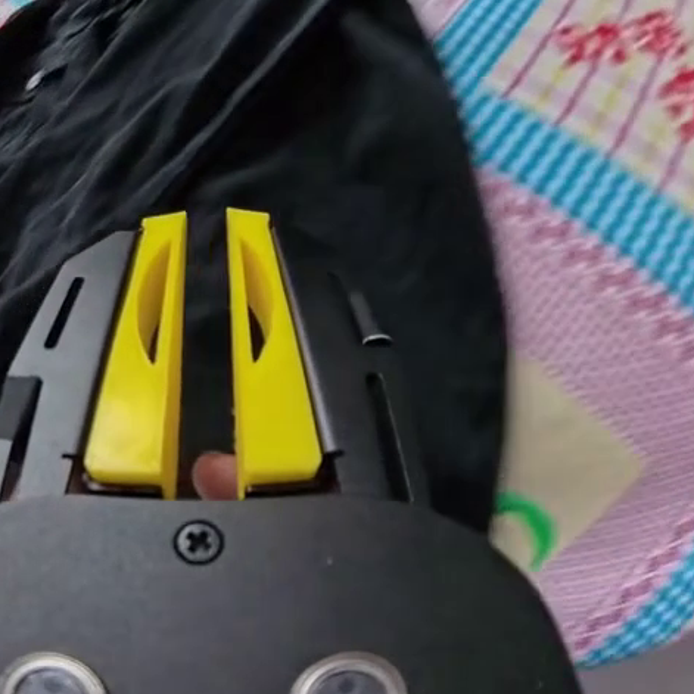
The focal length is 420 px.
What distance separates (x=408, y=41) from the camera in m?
0.180

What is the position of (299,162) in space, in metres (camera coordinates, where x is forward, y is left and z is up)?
(0.205, 0.022, 0.095)

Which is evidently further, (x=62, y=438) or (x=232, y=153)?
(x=232, y=153)

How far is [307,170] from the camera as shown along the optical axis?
0.204 m

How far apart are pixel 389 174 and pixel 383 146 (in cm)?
1.5

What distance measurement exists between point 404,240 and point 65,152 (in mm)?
250

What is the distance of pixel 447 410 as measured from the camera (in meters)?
0.180

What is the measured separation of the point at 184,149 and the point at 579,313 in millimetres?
229

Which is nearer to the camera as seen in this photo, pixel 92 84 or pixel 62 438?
pixel 62 438

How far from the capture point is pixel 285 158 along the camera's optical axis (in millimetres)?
208

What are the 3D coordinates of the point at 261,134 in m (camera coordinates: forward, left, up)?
(0.209, 0.043, 0.116)

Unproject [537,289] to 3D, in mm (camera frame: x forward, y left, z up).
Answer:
(189, -88, 21)

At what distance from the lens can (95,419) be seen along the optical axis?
6.5 cm

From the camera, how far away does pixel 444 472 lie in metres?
0.177

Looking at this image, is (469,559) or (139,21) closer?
(469,559)

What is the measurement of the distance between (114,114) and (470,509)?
1.043 ft

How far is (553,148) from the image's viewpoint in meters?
0.188

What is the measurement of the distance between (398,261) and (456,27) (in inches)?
5.96

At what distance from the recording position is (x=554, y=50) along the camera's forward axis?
18.9cm

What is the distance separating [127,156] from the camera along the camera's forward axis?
8.65 inches
